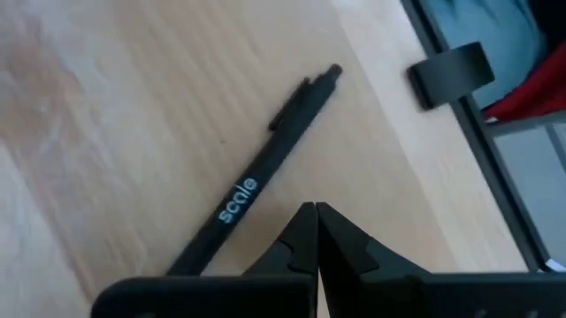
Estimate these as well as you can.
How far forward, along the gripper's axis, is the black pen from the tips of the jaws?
~0.7 inches

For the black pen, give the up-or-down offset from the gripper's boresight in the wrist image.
Up 1.2 inches

